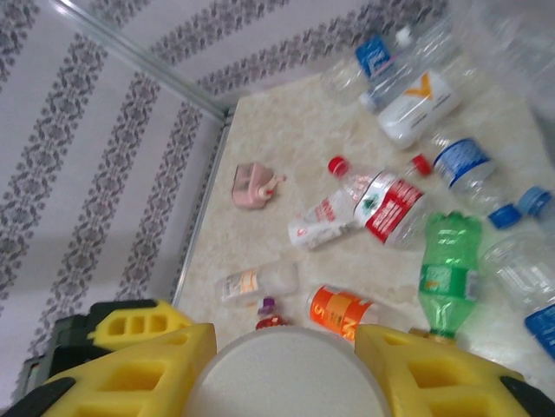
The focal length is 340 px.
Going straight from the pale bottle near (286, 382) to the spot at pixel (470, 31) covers 23.8 centimeters.
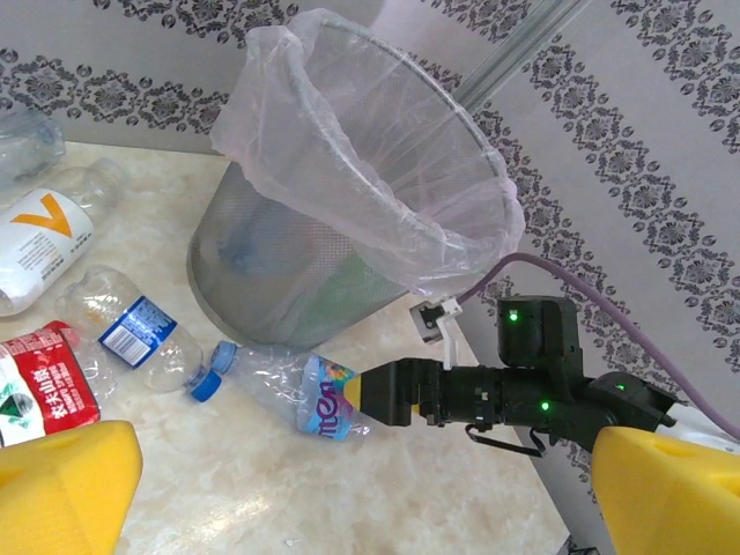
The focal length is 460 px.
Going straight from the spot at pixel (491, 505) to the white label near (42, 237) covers 61.8 centimeters.
